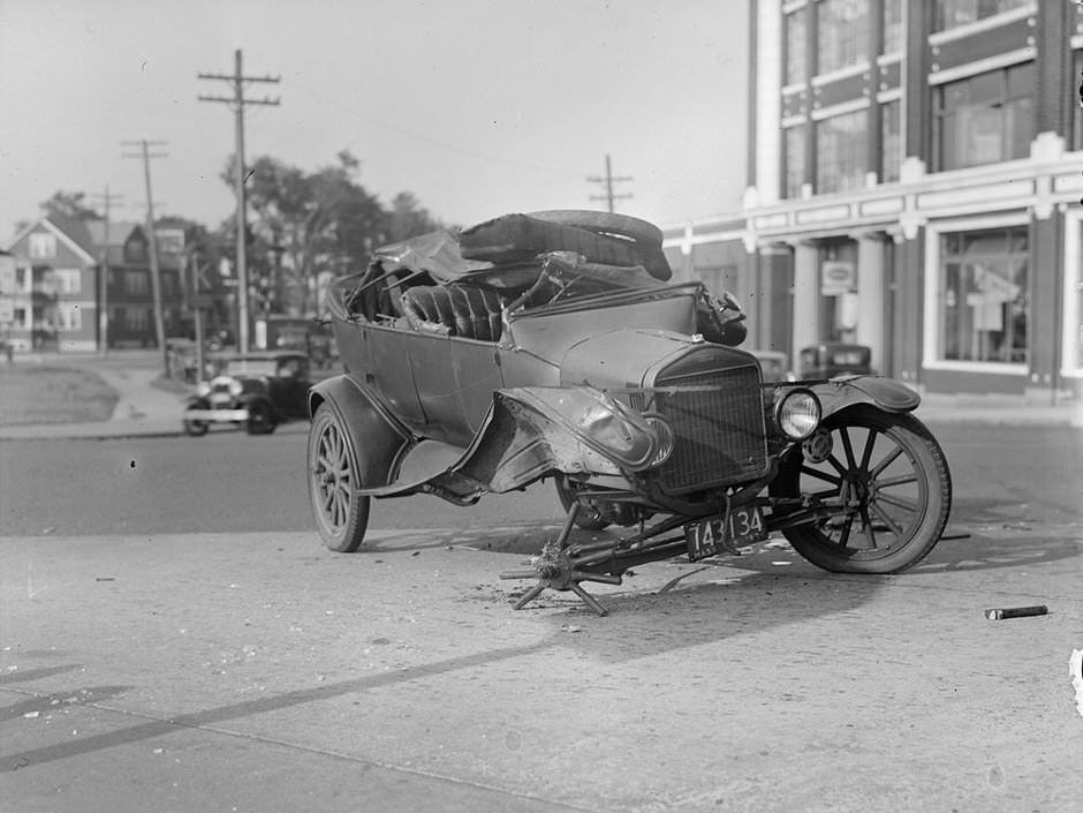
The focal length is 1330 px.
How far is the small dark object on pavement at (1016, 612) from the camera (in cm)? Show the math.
Edge pixels: (984, 616), (1048, 610)
Actual size ≈ 30.5 cm
Apparent size = √((1048 − 984)² + (616 − 610)²) = 64 px
Distance = focal length × actual size / apparent size = 1330 × 30.5 / 64 = 633.8 cm
